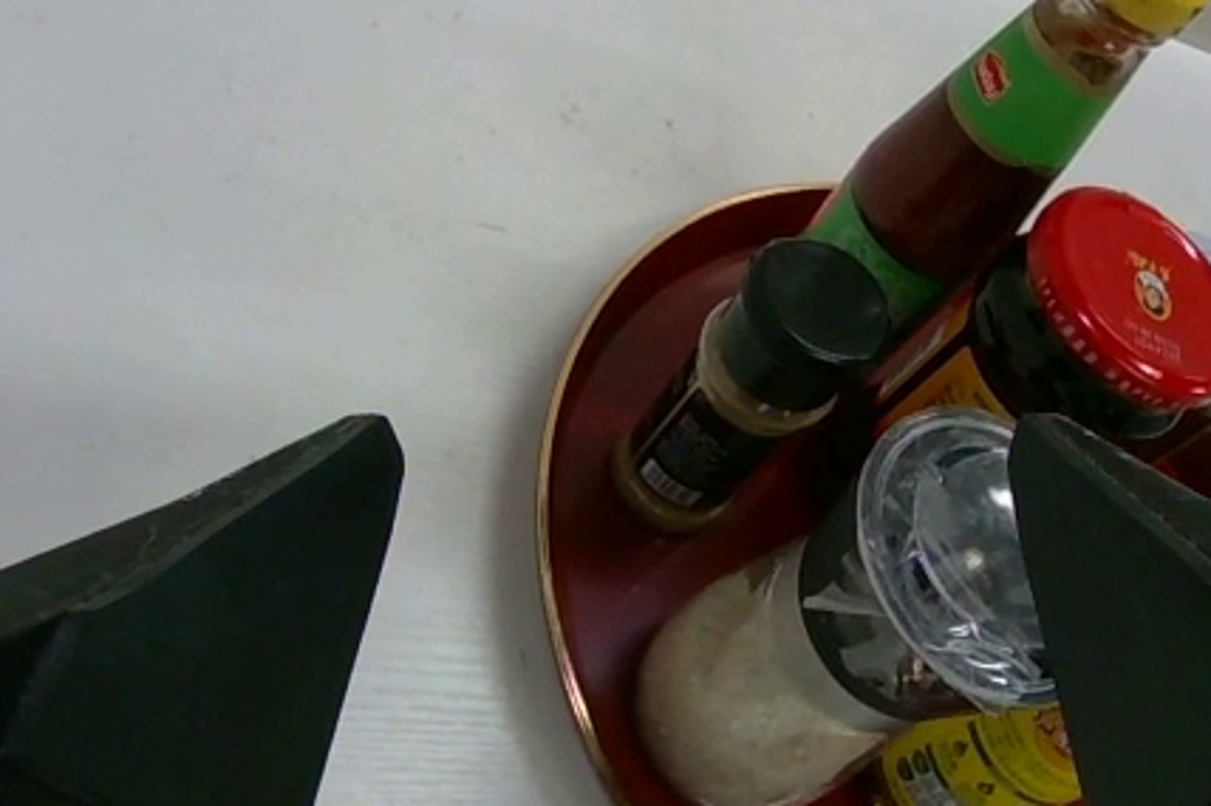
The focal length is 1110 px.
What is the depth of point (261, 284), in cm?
33.2
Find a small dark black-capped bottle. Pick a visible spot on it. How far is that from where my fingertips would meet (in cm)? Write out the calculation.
Where the fingertips would meet: pixel (699, 441), depth ≈ 14.9 cm
Small dark black-capped bottle: pixel (802, 329), depth ≈ 26.6 cm
Forward = object depth - fingertip depth = 26.6 - 14.9 = 11.7 cm
Right of the fingertips ≈ 2.1 cm
Down from the fingertips ≈ -1.4 cm
Straight-line distance = √(forward² + right² + down²) = √(11.7² + 2.1² + (-1.4)²) = 12.0 cm
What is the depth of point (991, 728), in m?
0.281
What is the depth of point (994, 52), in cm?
29.6
